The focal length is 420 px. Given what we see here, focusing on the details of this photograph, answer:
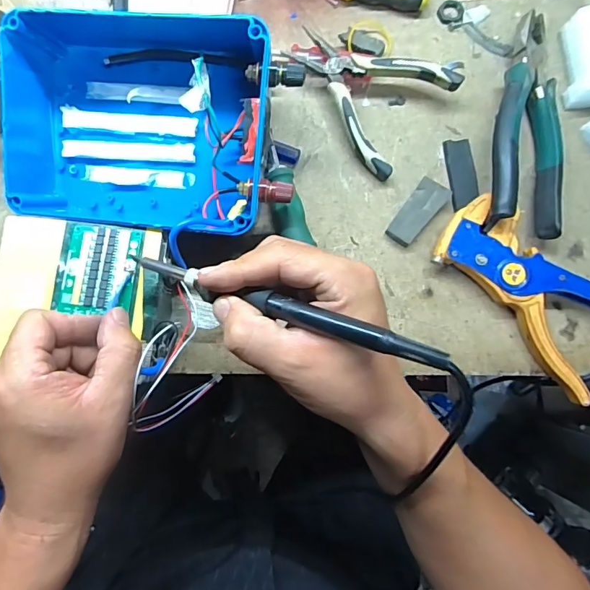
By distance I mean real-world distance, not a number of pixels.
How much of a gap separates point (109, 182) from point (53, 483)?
0.252 metres

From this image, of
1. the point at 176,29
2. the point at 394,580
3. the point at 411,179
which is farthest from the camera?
the point at 394,580

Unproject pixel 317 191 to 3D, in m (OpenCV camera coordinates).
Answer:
(0.017, -0.094, 0.381)

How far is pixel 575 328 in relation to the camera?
14.72 inches

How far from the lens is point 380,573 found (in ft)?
1.612

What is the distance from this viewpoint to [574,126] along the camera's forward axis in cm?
39.9

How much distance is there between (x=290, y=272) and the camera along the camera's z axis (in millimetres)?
233

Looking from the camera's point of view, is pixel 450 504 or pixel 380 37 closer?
pixel 450 504

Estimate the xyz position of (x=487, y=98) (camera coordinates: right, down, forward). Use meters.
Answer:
(0.167, -0.176, 0.394)

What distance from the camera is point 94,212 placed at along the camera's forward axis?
0.368 m

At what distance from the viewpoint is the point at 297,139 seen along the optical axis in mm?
388

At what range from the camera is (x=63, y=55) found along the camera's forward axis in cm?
33.6

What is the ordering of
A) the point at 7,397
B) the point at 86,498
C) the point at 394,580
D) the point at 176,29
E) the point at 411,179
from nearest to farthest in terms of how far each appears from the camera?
the point at 7,397 < the point at 86,498 < the point at 176,29 < the point at 411,179 < the point at 394,580

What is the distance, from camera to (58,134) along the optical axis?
0.352m

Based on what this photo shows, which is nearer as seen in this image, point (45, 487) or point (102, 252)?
point (45, 487)

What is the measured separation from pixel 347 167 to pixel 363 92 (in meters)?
0.075

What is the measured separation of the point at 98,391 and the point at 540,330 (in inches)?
12.86

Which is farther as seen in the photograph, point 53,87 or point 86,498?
point 53,87

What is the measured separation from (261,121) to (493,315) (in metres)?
0.244

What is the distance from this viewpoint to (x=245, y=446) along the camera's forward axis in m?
1.061

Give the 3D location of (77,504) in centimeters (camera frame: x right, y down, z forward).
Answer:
(-13.0, 12.3, 23.9)

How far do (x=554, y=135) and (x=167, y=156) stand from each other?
32.7 centimetres

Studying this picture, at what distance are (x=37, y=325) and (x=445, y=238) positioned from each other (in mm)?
307
